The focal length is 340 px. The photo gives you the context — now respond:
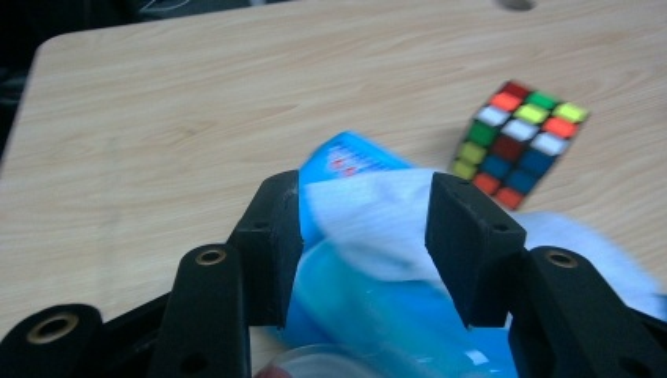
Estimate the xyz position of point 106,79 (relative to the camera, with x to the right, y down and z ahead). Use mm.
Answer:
(-222, -107, 331)

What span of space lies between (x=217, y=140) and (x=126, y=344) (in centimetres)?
23.8

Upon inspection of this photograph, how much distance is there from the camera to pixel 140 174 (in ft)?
0.853

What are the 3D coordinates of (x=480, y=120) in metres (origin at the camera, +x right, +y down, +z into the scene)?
(0.094, -0.044, 0.217)

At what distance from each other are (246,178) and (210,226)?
45 millimetres

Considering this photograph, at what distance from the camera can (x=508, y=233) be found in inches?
2.83

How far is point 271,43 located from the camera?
1.216ft

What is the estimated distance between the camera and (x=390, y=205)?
16.3 centimetres

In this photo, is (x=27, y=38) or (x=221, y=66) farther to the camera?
(x=27, y=38)

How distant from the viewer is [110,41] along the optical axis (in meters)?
0.371

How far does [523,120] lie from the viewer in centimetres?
21.5

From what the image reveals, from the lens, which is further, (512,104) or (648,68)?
(648,68)

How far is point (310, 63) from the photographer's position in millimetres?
349

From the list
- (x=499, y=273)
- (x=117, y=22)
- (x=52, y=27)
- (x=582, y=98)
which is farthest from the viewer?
(x=117, y=22)

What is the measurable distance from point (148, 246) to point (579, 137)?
1.136 feet

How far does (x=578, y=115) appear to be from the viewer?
8.64 inches

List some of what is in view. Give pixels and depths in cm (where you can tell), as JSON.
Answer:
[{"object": "tissue", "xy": [370, 219]}, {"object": "blue pack", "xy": [394, 314]}, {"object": "cube", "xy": [519, 145], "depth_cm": 20.8}]

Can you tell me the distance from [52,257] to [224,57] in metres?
0.236
